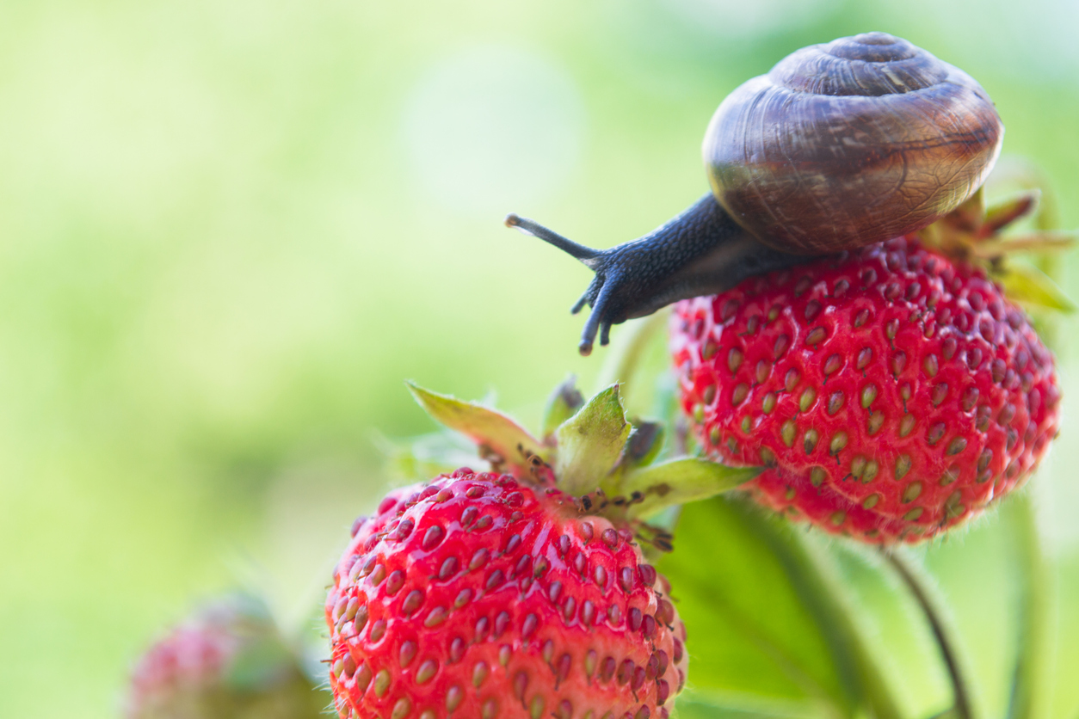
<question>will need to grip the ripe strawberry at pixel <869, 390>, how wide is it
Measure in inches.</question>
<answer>1.1 inches</answer>
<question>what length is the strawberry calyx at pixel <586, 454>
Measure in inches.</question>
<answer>1.0 inches</answer>
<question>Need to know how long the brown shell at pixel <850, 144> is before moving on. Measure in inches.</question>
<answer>0.7 inches</answer>
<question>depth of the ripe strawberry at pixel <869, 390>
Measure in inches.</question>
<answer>3.7 inches</answer>
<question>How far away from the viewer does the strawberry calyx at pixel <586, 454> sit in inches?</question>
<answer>3.8 inches</answer>
